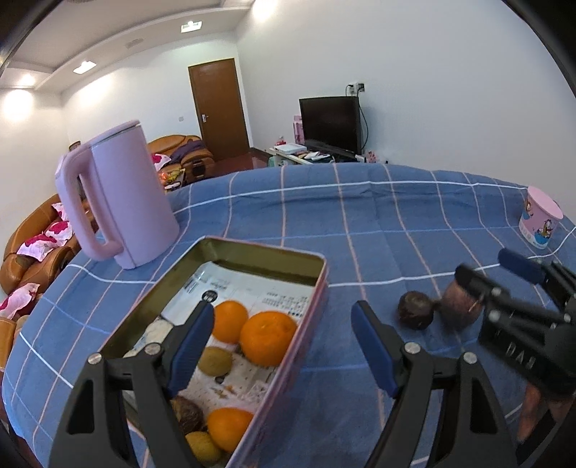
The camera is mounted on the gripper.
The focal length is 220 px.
In camera coordinates, the point at 266,341 has a depth of 5.8 inches.
Taking depth into account, the point at 266,341 and the point at 338,171 are 11.4 inches apart.
The real-world distance between the point at 205,256 and the point at 300,355 is approximately 6.7 inches.
The distance from the camera to the point at 271,160 comes out to 95.3 inches.
The point at 338,171 is farther from the camera than the point at 300,355 by 7.6 inches.
The point at 287,74 has a depth from the camera of 78.1 inches.
The point at 205,256 is at a depth of 10.2 inches.
From the point at 287,74 to the point at 300,205 it is 99.8 inches.
